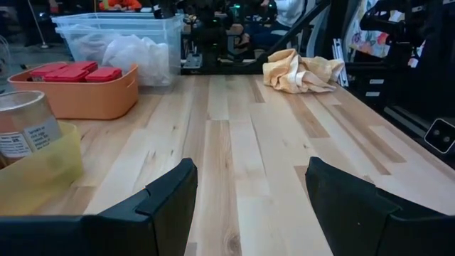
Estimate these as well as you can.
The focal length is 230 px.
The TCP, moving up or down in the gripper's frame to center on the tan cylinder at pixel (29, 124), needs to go 0.9 inches down.
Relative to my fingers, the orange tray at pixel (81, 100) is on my left.
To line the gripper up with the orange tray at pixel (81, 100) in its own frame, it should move 11.2 inches left and 1.4 inches down.
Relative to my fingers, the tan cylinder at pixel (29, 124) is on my left.
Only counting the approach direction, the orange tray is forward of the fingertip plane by 12.4 inches.
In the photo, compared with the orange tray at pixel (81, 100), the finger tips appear lower.
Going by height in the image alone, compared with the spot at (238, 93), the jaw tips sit lower.
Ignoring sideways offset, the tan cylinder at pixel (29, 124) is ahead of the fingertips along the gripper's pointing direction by 5.3 inches.
